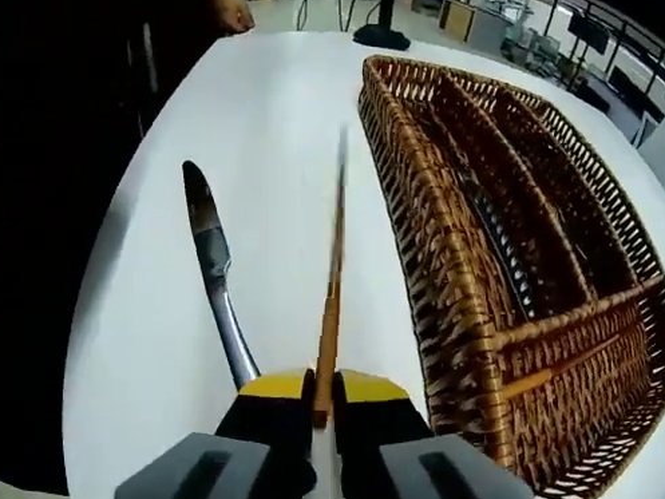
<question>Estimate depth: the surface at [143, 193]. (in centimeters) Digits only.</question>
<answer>17.5</answer>
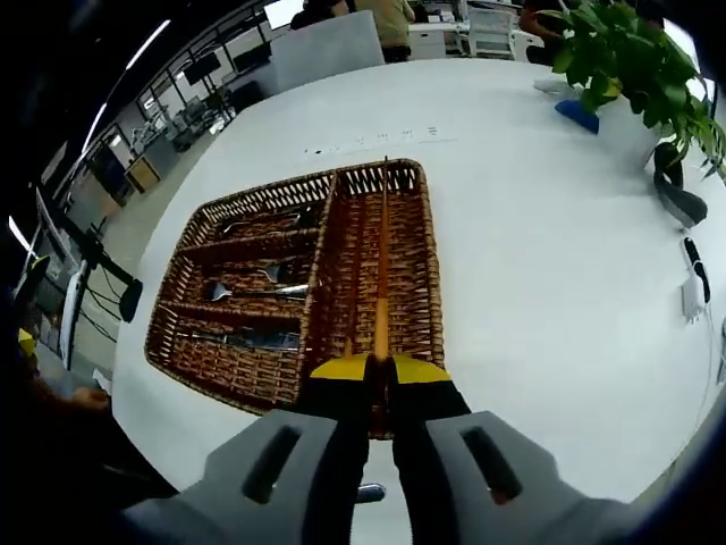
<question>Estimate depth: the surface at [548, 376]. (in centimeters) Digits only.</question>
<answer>14.3</answer>
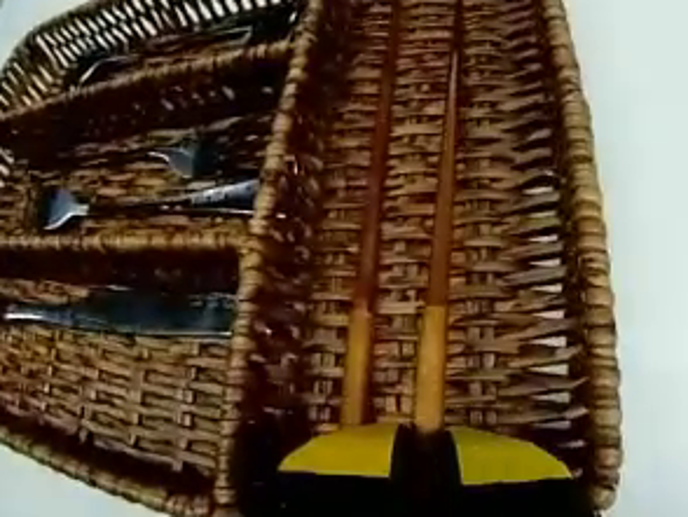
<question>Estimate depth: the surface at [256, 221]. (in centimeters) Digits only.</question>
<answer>14.8</answer>
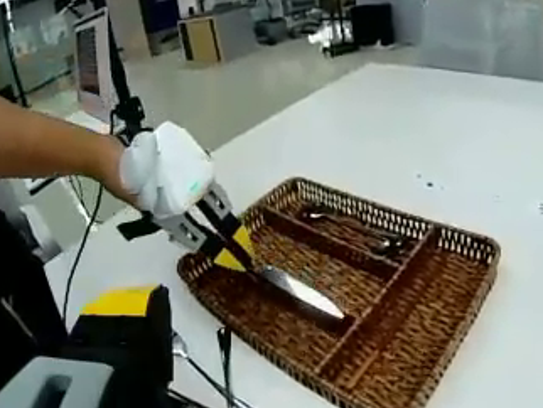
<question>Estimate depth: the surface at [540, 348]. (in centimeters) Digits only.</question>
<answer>28.3</answer>
